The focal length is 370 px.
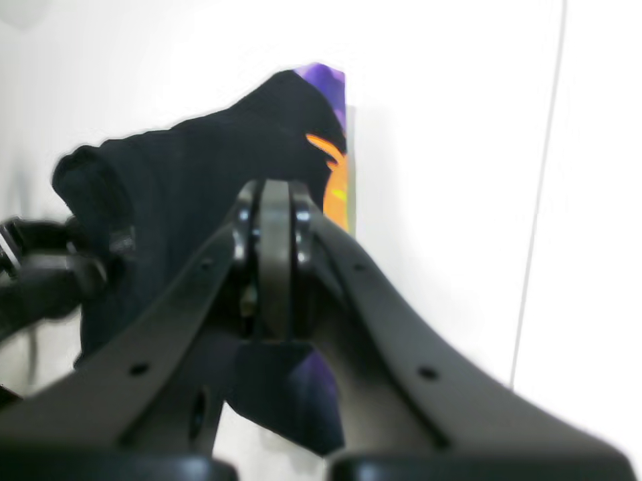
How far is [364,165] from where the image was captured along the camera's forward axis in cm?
23.3

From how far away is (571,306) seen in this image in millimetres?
191

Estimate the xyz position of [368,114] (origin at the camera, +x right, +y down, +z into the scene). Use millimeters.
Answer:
(29, -79, 234)

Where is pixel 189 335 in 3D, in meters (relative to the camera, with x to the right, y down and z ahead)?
(-0.024, 0.017, 0.063)

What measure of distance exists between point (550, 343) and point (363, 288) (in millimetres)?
160

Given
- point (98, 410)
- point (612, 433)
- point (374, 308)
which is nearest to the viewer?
point (98, 410)

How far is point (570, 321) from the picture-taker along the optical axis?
19.1 cm

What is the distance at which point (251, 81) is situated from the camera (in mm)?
266

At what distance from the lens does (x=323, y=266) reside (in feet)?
0.289

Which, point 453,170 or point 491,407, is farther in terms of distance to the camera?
point 453,170

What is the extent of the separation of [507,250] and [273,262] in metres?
0.154

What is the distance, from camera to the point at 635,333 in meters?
0.182

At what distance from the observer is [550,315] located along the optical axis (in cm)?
19.4

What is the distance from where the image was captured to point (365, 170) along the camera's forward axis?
23.3cm

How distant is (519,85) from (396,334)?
193 millimetres

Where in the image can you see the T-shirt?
(186, 187)

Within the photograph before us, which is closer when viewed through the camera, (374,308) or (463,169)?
(374,308)

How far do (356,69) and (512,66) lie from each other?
8.7 centimetres
